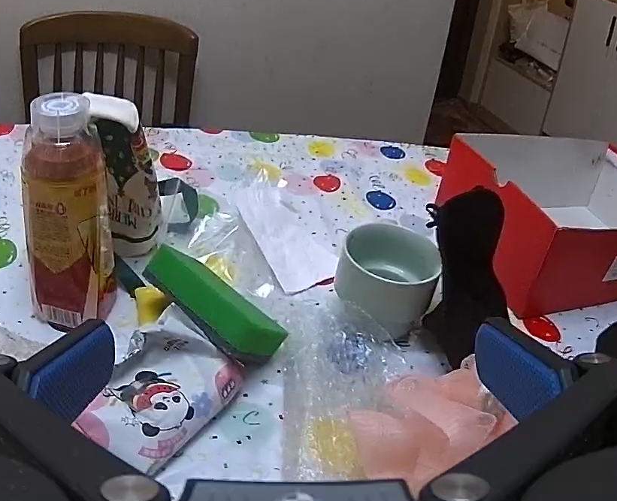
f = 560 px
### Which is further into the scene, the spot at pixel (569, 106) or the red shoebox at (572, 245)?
I'd go with the spot at pixel (569, 106).

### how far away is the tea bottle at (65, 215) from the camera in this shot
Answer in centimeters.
Somewhere near 36.6 cm.

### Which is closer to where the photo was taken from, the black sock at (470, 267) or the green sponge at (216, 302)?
the green sponge

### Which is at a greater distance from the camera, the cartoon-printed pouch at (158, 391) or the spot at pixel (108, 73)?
I think the spot at pixel (108, 73).

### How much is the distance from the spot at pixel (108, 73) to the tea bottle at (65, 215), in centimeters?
About 102.2 cm, straight-line.

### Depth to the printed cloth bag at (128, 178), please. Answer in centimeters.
The camera is 45.6 cm from the printed cloth bag at (128, 178).

